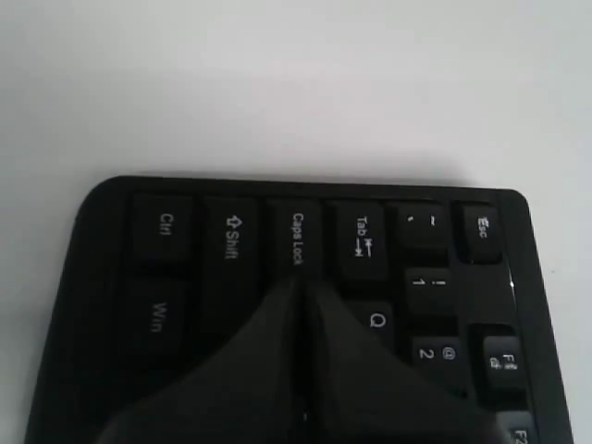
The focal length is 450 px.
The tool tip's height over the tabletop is 2.2cm.
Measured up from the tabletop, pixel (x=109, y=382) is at 1.6cm.
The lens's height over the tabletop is 14.5cm.
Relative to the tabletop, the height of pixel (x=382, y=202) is 1.8cm.
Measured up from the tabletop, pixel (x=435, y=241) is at 2.0cm.
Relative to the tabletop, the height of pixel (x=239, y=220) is 1.9cm.
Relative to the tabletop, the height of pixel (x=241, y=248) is 1.9cm.
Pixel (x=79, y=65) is 0.0cm above the tabletop.
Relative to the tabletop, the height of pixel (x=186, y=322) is 1.7cm.
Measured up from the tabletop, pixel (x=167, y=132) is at 0.0cm.
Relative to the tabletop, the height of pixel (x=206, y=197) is 1.7cm.
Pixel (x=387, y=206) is 1.9cm above the tabletop.
